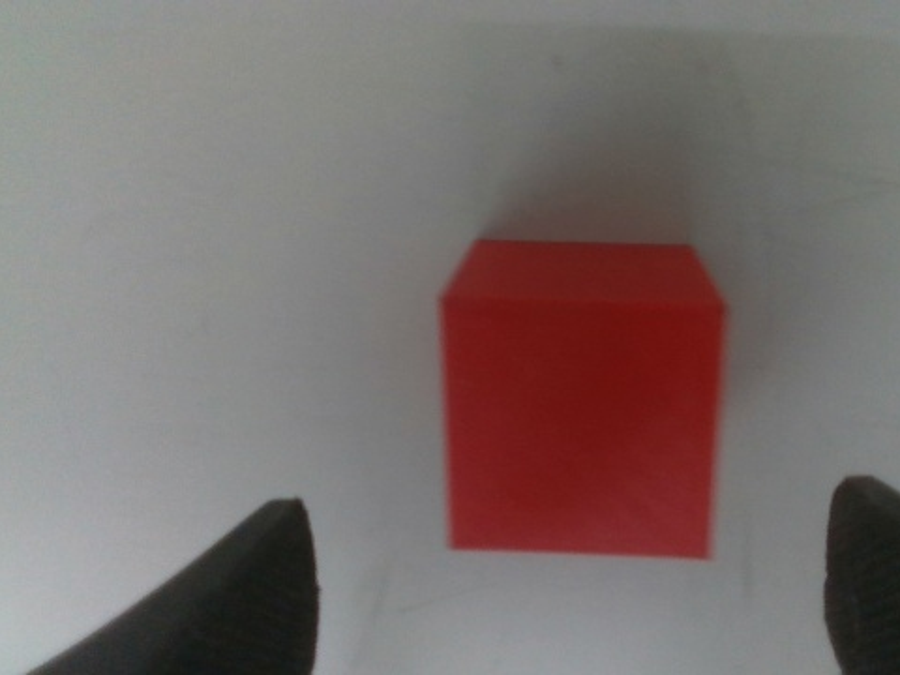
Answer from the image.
Input: Give me the fingertip distance to the red cube near <584, 398>. Roughly is fine. Use a full sentence.
Output: The straight-line distance between the gripper tips and the red cube near <584, 398> is 3 cm.
